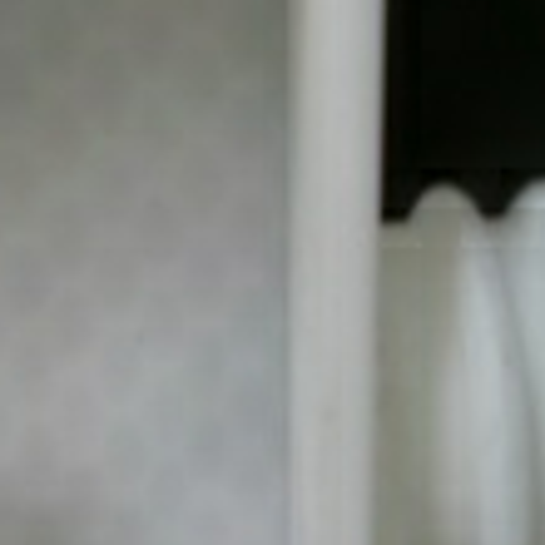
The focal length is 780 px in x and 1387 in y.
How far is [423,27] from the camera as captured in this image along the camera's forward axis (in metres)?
0.099

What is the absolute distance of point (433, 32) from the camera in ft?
0.324

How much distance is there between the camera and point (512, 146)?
0.333ft

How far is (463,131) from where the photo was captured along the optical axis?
0.331 ft

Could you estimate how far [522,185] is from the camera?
0.102 meters

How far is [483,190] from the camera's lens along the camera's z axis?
0.102 m

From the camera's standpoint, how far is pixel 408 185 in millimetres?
102
